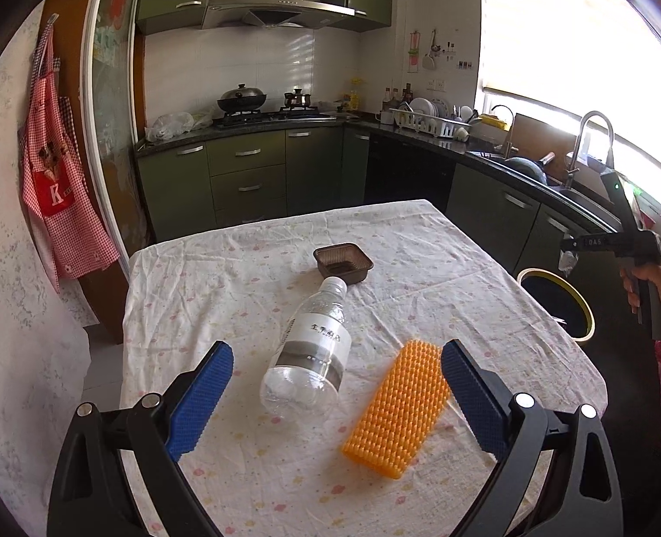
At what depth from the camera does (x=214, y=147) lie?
4.106 ft

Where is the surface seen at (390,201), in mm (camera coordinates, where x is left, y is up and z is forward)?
(-325, 370, 1403)

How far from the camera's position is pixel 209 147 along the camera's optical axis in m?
1.238

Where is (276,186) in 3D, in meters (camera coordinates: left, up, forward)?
(0.335, 0.503, 1.567)

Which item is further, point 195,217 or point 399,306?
point 195,217

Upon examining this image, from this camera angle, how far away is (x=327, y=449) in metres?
0.191

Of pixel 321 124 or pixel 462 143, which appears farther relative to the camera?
pixel 321 124

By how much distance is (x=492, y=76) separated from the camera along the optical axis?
105.1 centimetres

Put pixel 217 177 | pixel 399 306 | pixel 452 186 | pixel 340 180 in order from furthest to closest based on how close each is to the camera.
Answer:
pixel 340 180, pixel 217 177, pixel 452 186, pixel 399 306

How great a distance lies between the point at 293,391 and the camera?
19.0 centimetres

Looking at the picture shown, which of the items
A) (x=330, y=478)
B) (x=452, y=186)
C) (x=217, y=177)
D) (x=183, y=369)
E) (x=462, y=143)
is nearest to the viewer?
(x=330, y=478)

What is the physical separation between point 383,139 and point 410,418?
1.370 metres

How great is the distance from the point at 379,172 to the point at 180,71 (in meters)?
1.538

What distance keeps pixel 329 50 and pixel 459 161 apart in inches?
62.06

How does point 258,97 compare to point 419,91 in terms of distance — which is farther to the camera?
point 419,91

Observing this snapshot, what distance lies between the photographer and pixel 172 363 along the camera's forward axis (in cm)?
24.5

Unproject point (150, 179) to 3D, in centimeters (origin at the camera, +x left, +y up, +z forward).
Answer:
(98.2, 49.0, 114.7)

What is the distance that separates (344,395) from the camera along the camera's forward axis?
0.235 m

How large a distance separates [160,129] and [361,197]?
1.334m

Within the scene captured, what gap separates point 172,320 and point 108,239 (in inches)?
27.35

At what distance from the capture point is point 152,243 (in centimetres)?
130.9

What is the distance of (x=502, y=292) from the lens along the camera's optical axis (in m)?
0.361

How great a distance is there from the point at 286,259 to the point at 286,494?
12.70 inches
